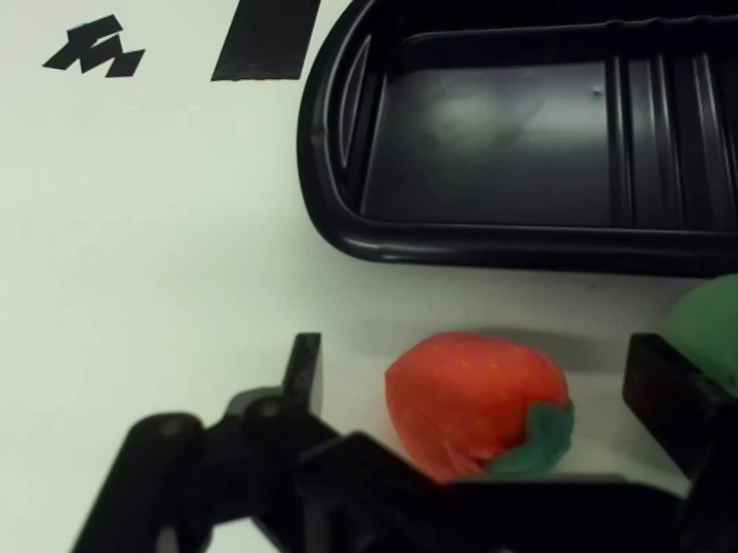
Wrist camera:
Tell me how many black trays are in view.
One
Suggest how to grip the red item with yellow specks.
Gently, around its middle
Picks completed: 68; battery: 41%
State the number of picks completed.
68 picks
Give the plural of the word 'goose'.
Geese
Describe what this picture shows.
A black gripper is over a white surface with a red toy strawberry between its fingers, near a black tray and a partly visible green object.
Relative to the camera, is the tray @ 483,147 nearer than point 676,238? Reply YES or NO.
NO
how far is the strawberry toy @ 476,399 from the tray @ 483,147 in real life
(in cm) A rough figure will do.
13
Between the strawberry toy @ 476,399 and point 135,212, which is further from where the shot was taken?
point 135,212
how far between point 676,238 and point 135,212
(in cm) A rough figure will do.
22
